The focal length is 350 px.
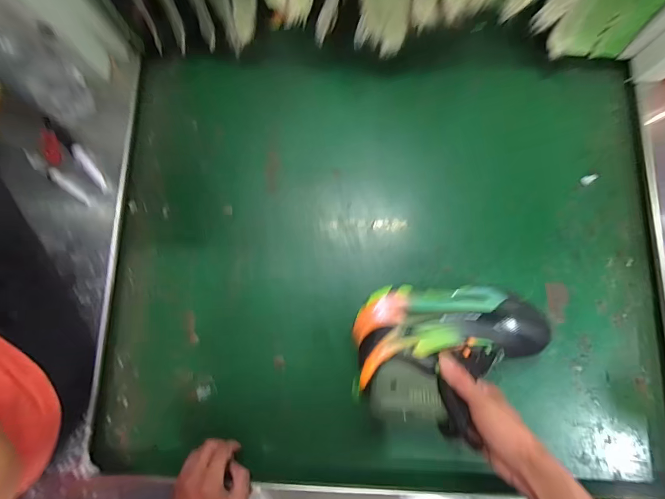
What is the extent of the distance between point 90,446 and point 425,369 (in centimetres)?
46.4

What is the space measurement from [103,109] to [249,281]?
376mm

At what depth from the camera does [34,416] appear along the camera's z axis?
0.383 m

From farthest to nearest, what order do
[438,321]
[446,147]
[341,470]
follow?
1. [446,147]
2. [341,470]
3. [438,321]

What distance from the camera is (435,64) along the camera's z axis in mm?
589

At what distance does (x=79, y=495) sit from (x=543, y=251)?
2.418ft

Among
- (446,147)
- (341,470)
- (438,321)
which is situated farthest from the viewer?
(446,147)

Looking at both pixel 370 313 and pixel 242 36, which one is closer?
pixel 370 313

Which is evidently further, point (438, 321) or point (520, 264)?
point (520, 264)

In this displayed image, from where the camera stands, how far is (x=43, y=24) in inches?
18.85

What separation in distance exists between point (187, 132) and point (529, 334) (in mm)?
597

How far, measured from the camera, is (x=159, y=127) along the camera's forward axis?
1.900 feet

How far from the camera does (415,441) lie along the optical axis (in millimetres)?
521

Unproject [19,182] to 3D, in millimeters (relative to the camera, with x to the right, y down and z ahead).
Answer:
(-481, -103, 537)

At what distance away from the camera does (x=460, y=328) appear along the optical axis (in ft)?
1.386

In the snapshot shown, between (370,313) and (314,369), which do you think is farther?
(314,369)

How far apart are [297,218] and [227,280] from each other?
0.478 feet

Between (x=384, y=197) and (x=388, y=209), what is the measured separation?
21mm

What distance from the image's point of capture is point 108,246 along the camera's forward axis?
1.728ft

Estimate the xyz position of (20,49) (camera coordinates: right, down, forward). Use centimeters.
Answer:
(-41.8, -26.7, 46.7)

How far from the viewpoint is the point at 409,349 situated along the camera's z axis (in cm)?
41.0

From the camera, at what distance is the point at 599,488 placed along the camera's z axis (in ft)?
1.583

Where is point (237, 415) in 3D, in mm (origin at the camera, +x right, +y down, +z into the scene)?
(-139, 242, 510)
